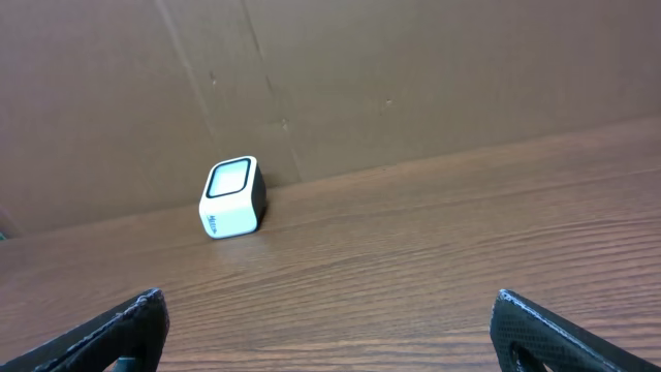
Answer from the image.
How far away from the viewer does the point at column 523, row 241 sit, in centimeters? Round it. 36 cm
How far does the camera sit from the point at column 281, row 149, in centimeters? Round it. 65 cm
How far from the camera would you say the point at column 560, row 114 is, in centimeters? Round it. 55 cm
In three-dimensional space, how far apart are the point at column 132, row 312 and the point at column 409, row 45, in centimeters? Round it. 56 cm
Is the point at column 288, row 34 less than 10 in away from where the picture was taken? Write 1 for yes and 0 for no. 0
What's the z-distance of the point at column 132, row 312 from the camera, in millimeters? 79 mm
